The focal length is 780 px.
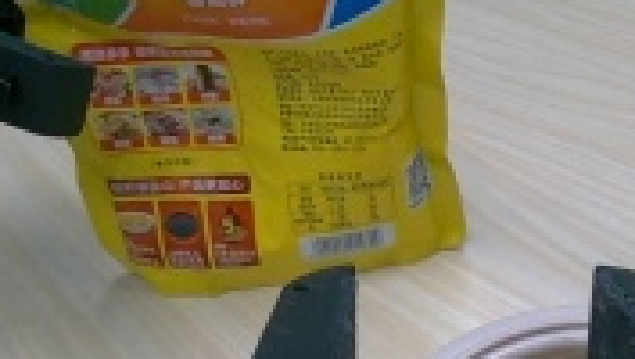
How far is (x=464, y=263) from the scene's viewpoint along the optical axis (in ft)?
0.959

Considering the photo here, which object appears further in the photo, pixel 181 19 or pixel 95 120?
pixel 95 120

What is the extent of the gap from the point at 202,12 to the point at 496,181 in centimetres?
15.0

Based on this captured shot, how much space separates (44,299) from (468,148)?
190mm

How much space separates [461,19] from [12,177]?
0.262 meters

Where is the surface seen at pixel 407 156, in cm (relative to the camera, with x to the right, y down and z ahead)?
(3.1, -0.8, 27.0)

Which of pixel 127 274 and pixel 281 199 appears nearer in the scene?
pixel 281 199

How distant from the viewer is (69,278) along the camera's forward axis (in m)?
0.322

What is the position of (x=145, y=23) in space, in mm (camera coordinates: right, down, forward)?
(-51, -46, 251)

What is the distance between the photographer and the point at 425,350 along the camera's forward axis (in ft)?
0.851

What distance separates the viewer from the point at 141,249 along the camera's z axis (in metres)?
0.297

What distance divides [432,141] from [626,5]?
25.2 centimetres

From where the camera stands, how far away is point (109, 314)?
30.0cm

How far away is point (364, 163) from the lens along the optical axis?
0.870 feet

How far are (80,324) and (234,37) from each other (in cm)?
12.6

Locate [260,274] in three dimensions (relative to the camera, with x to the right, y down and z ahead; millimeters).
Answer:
(-21, 36, 293)

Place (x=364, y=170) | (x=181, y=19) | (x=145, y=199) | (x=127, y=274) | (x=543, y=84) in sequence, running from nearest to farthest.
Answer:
1. (x=181, y=19)
2. (x=364, y=170)
3. (x=145, y=199)
4. (x=127, y=274)
5. (x=543, y=84)

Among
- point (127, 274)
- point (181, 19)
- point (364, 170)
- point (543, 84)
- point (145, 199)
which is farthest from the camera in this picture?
point (543, 84)

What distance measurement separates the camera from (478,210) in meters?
0.319

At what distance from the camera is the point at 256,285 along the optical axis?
0.297m

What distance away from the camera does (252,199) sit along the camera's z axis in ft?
0.915

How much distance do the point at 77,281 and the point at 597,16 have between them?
320 millimetres
